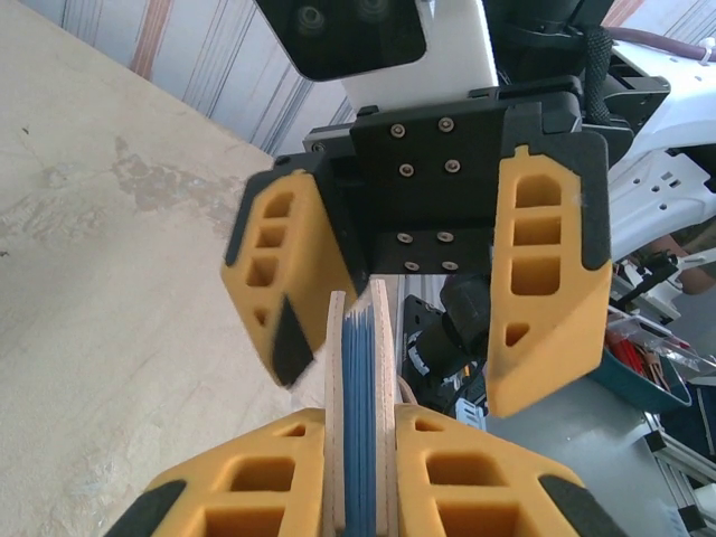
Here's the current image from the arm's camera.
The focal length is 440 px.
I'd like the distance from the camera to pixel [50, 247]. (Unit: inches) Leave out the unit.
14.3
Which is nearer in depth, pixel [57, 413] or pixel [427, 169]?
pixel [427, 169]
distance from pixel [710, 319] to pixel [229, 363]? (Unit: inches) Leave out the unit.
55.9
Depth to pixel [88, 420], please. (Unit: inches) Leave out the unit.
11.7
